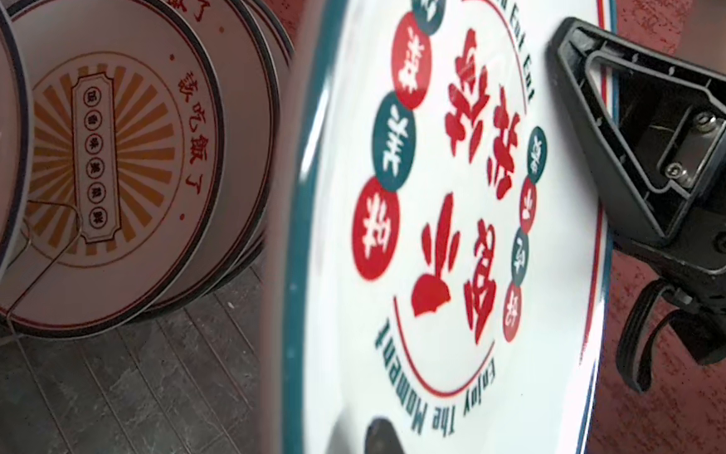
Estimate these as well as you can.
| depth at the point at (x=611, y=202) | 21cm |
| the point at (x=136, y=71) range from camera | 30cm |
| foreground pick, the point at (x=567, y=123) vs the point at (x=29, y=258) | the point at (x=567, y=123) |
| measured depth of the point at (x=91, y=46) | 30cm |
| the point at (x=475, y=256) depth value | 16cm |
